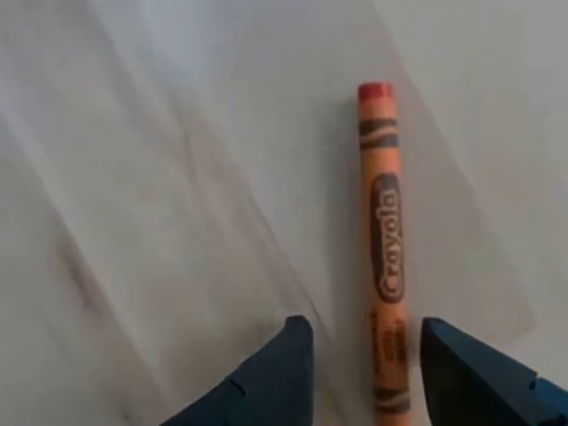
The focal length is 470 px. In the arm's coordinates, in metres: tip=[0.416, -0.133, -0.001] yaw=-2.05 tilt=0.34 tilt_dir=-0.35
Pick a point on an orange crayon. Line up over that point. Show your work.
Orange crayon: at (386, 272)
Spot straight below the gripper: (374, 337)
Error right in the picture ≈ 0.002 m
Error up in the picture ≈ 0.015 m
Picture right, in the arm's axes = (cos(yaw), sin(yaw)) = (cos(-2.05), sin(-2.05)) = (-0.461, -0.887)
Picture up, in the arm's axes = (-sin(yaw), cos(yaw)) = (0.887, -0.461)
Move = error right × picture right + error up × picture up = 0.002 × (-0.461, -0.887) + 0.015 × (0.887, -0.461) = (0.012, -0.009) m
Goal = tip + move = (0.416, -0.133) + (0.012, -0.009) = (0.428, -0.142) m
Distance to move = √(0.012² + (-0.009)²) = 0.015 m
Lined up already (within 0.02 m)? 0.015 < 0.02, so yes
